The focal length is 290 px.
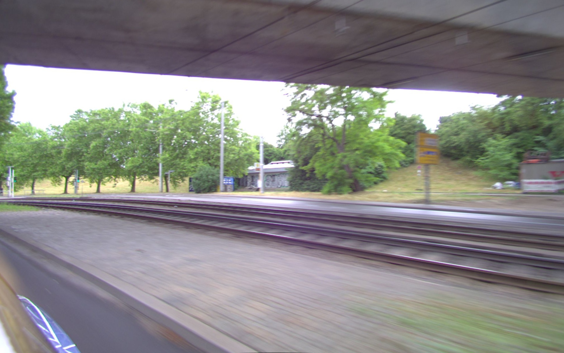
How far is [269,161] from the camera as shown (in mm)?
61584

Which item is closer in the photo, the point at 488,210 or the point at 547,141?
the point at 488,210

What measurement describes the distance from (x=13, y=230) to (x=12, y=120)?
17.7m

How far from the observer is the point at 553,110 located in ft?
117

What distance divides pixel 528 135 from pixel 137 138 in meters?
52.4

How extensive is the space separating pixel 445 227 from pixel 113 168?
5230 centimetres

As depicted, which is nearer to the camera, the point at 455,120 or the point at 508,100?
the point at 508,100

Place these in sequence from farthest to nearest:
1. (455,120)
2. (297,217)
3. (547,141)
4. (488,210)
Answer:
1. (455,120)
2. (547,141)
3. (488,210)
4. (297,217)

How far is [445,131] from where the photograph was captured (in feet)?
137

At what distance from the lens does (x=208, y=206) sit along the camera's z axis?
1841cm

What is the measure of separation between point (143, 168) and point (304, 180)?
88.5ft

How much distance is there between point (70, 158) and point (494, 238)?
6221 cm

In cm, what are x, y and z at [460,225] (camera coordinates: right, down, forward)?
(575, 154, 923)

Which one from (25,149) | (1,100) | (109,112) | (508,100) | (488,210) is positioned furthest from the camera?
(25,149)

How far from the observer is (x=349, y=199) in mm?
23690

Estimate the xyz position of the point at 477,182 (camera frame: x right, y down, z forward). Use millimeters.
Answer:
(24633, 796, 36142)

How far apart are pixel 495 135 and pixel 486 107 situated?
3.81 meters

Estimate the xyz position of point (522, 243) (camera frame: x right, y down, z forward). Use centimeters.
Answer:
(564, 151, 674)

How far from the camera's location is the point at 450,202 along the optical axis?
20.1 metres

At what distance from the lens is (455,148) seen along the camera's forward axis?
42272mm

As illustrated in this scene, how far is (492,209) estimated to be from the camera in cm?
1606

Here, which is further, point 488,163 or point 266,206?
point 488,163

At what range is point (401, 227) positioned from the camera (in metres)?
8.66
